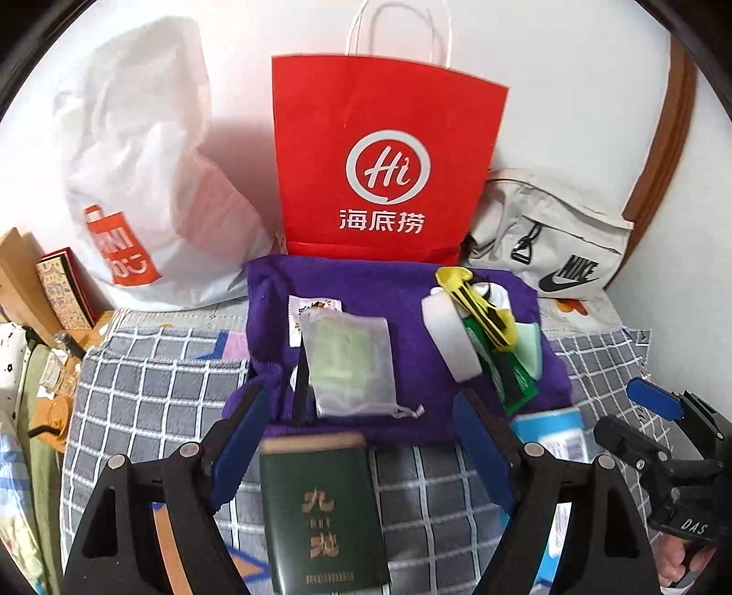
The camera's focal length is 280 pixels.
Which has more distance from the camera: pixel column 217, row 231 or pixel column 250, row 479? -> Pixel column 217, row 231
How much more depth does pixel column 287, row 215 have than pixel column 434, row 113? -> About 9 cm
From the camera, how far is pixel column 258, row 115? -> About 28 cm
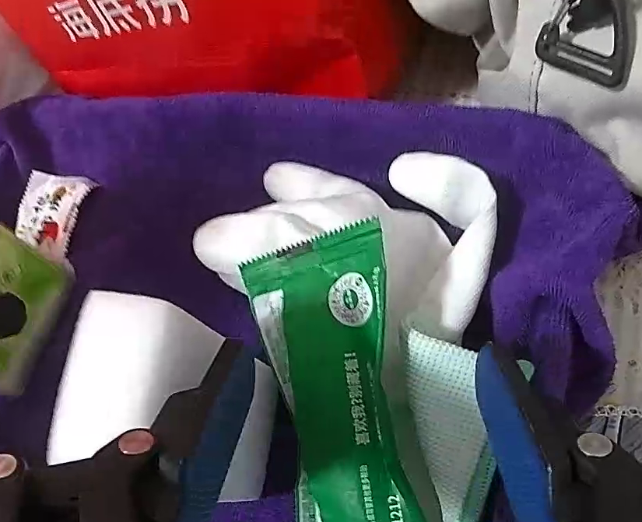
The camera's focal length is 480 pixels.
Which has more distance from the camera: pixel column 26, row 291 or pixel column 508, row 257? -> Pixel column 26, row 291
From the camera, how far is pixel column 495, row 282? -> About 14 cm
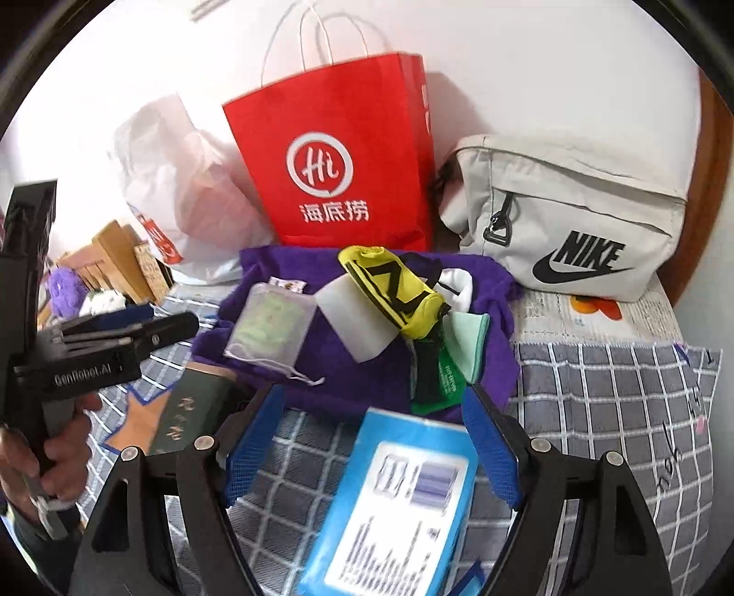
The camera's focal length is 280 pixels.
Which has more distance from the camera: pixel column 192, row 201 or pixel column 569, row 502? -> Pixel column 192, row 201
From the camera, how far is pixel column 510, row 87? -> About 25 cm
